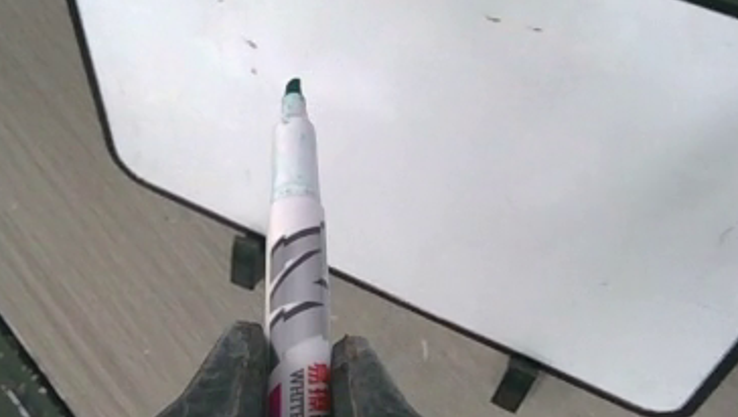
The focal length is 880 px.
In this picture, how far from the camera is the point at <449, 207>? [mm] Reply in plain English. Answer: That's 345 mm.
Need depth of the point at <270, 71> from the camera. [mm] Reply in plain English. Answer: The depth is 337 mm.
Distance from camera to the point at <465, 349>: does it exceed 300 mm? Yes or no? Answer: yes
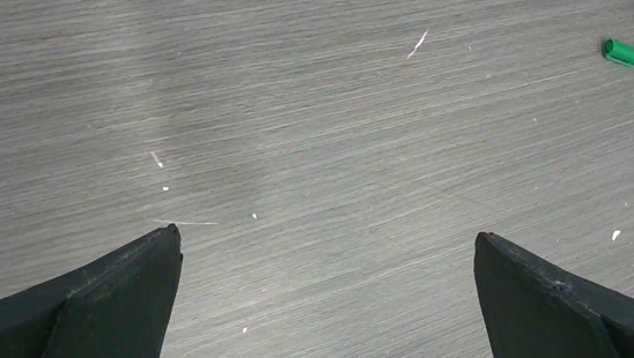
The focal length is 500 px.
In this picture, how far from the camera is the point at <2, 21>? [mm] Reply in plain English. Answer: That's 264 mm.
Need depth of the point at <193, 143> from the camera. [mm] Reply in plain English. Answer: The depth is 299 mm.
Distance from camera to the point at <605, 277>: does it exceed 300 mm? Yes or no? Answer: yes
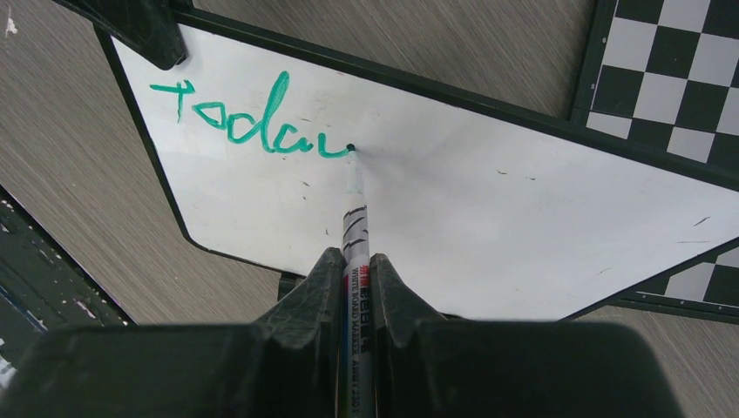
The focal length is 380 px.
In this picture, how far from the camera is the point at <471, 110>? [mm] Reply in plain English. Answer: That's 144 mm.
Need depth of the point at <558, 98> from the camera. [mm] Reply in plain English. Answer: The depth is 319 mm.
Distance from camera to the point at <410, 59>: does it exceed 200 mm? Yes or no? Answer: yes
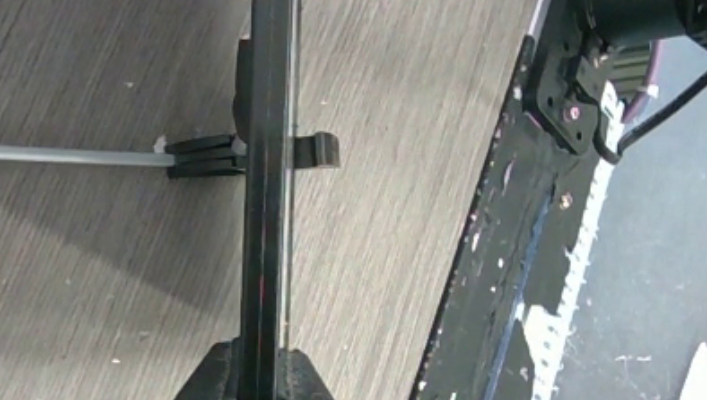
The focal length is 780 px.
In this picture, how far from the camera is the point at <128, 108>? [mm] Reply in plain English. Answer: That's 289 mm.
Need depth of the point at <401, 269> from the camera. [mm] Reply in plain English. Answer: The depth is 404 mm.
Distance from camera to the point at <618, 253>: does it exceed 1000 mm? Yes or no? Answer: no
